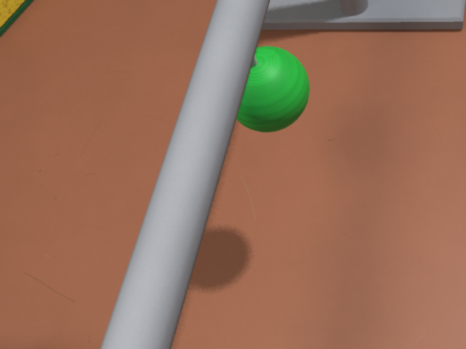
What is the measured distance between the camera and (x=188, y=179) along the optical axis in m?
0.20

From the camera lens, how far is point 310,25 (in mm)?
486

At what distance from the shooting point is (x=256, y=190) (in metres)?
0.43

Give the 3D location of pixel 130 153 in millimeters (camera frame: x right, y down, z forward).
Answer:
(-80, -17, 480)

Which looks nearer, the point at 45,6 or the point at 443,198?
the point at 443,198

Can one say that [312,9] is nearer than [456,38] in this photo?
No

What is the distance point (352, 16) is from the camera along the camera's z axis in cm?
47.1

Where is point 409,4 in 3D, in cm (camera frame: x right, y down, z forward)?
(13.2, -12.7, 46.2)

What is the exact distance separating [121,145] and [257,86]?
0.24 meters

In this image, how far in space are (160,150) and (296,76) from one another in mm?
219

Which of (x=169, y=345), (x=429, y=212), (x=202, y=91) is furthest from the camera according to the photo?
(x=429, y=212)

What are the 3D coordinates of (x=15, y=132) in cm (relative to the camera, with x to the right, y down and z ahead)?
(-18.5, -3.6, 52.6)

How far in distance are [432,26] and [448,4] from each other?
0.062ft

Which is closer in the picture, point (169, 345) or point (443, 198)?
point (169, 345)

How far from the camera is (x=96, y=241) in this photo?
44.8 cm

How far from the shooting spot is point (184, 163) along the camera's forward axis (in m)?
0.21

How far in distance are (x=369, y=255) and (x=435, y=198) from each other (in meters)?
0.06

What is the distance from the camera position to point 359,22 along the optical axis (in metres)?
0.47

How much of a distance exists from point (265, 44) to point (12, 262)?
258 mm

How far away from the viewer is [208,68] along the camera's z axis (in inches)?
8.87

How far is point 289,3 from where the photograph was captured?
19.54 inches

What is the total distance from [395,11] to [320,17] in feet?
0.18

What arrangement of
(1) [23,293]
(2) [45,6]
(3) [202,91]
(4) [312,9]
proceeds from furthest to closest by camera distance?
(2) [45,6] → (4) [312,9] → (1) [23,293] → (3) [202,91]
